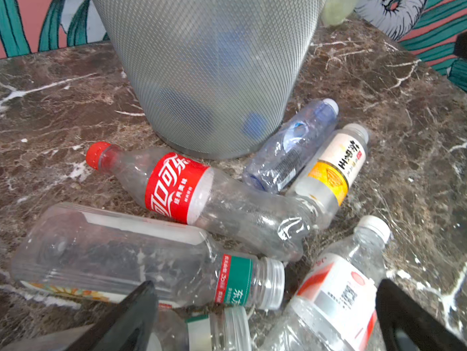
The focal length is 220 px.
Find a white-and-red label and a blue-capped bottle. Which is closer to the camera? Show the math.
White-and-red label: pixel (176, 175), depth ≈ 21.7 cm
Blue-capped bottle: pixel (291, 146), depth ≈ 27.3 cm
Compare the depths: 21.7 < 27.3
Closer: white-and-red label
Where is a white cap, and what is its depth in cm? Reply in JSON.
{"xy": [371, 222], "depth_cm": 24.2}
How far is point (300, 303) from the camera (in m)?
0.184
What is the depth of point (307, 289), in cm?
19.2
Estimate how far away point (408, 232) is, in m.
0.294
